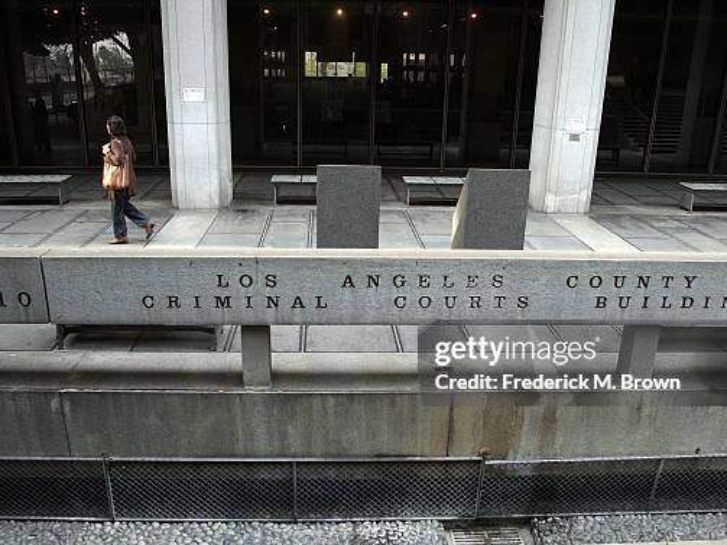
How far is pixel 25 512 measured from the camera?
201 inches

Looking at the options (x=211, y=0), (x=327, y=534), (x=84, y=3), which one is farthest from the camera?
(x=84, y=3)

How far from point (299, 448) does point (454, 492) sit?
130 cm

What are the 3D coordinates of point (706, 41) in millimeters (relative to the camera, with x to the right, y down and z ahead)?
(8231, -5563, 16059)

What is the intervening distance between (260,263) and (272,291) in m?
0.24

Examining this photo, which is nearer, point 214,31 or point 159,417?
point 159,417

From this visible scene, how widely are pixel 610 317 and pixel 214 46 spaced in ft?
28.9

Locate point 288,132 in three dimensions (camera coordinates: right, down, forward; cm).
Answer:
(-187, -348, 1617)

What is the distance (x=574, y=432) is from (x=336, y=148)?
12082 millimetres

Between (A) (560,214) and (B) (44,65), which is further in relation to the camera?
(B) (44,65)

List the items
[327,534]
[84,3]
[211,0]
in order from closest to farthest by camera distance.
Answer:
[327,534]
[211,0]
[84,3]

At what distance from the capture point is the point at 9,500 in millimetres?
5128

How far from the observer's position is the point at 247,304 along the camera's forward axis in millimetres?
5066

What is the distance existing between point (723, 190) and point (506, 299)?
9297 millimetres

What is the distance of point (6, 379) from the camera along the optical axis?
5.37m

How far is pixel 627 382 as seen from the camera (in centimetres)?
557

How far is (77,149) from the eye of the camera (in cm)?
1588

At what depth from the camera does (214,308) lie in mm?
5064

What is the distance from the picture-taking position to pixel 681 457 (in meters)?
5.20

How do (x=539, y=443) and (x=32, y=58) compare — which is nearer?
(x=539, y=443)

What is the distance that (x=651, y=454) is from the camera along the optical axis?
571 centimetres

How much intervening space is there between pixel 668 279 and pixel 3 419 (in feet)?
17.7

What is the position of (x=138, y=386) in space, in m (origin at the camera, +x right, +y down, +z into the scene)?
(-1.87, 0.95, 5.35)
